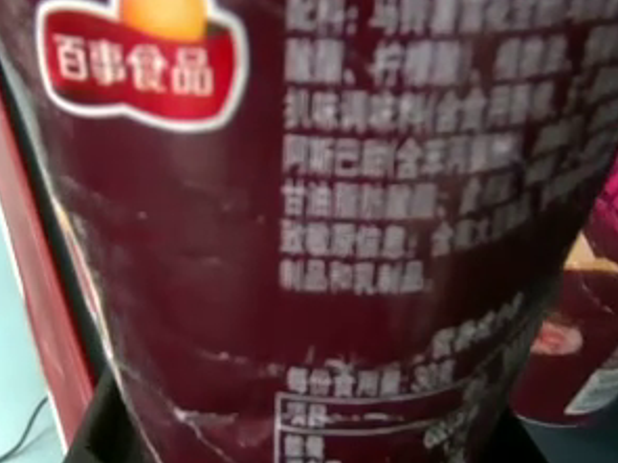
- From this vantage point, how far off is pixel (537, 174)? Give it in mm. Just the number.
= 48
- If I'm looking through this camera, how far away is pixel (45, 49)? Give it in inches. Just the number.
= 1.7
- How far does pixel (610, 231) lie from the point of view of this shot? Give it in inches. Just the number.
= 8.9
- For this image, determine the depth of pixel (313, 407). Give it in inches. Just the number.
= 2.1
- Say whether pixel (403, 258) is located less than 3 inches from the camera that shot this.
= Yes.
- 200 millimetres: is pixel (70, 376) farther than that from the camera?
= Yes.
